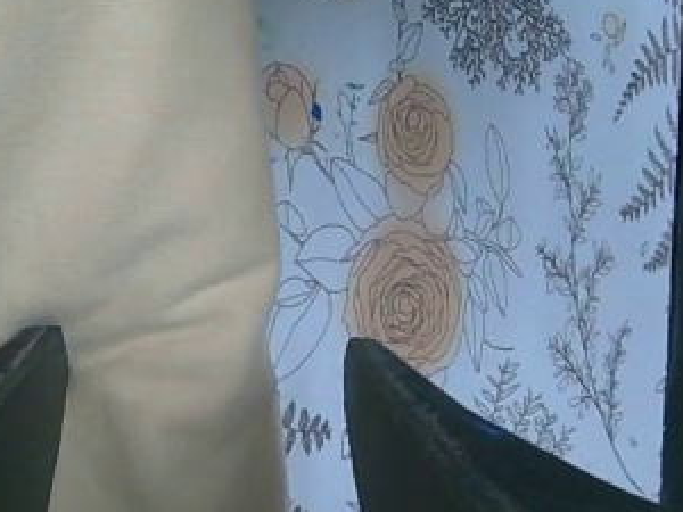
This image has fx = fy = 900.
From where the picture was taken, the spot at <615, 5> is about 28.0 cm away.
The spot at <542, 460> lies at a distance from the spot at <533, 506> of about 1.6 cm.
The spot at <165, 251> is at a depth of 14.2 cm.
Between the spot at <94, 422> and the spot at <533, 506>, the object deeper in the scene is the spot at <94, 422>.
Seen from the camera, of the spot at <472, 508> and the spot at <615, 356> the further one is the spot at <615, 356>.
